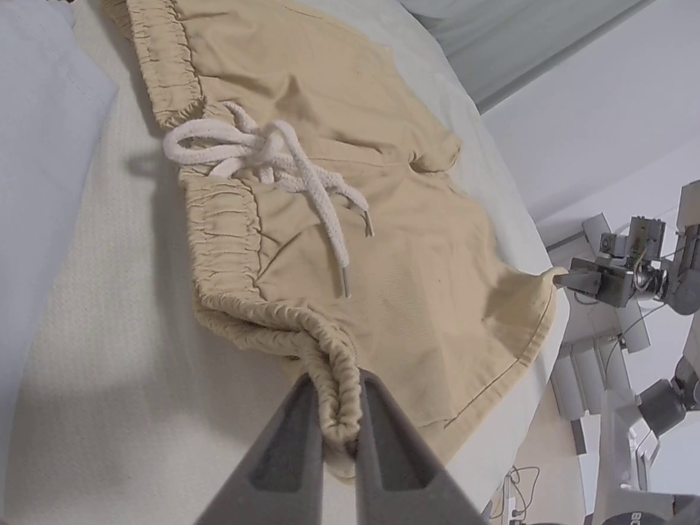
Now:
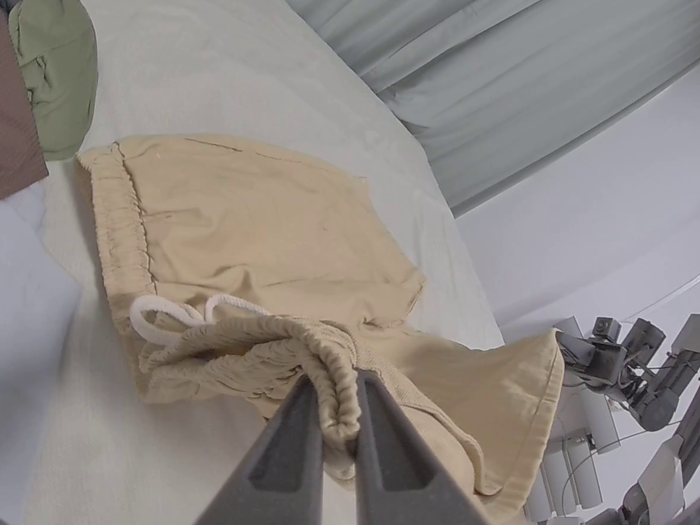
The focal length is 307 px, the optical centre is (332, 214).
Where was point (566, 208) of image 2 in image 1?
[590, 101]
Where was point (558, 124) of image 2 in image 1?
[577, 13]
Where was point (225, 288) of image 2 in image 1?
[273, 90]
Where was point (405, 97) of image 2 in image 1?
out of view
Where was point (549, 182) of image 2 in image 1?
[570, 75]
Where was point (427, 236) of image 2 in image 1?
[455, 115]
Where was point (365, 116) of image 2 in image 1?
[376, 2]
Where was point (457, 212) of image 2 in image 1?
[478, 107]
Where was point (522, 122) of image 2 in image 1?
[538, 10]
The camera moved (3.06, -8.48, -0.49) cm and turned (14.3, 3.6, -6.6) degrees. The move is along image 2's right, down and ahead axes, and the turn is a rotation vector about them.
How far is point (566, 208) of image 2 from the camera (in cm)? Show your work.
Match in image 1: (590, 101)
Lens distortion: too large to triangulate
Depth by eye ≈ 182.4 cm
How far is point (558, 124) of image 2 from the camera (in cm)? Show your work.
Match in image 1: (577, 13)
Lens distortion: too large to triangulate
Depth by eye ≈ 163.6 cm
